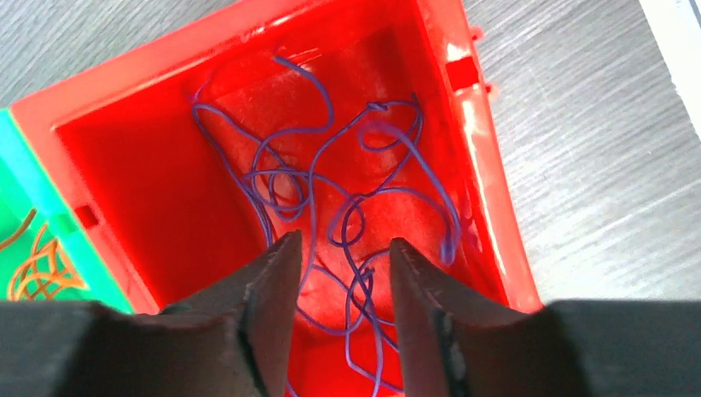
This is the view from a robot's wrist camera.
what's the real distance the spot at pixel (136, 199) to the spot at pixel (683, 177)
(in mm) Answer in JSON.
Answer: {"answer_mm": 230}
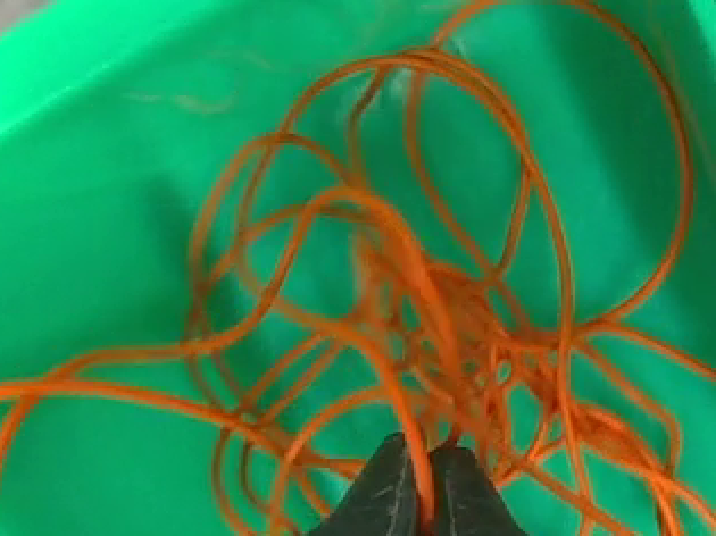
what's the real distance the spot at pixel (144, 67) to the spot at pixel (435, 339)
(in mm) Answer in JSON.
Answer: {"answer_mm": 76}
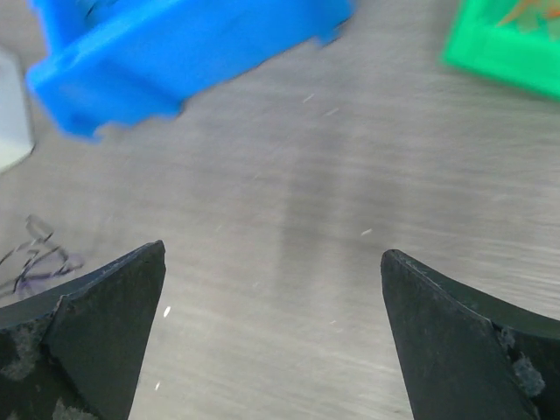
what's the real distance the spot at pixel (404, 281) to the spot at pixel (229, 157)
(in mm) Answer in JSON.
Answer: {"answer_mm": 205}
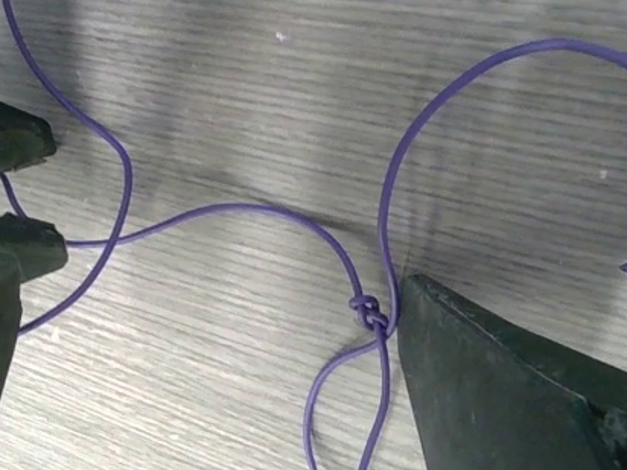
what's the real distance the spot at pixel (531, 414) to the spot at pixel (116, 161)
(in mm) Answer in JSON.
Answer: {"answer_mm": 119}
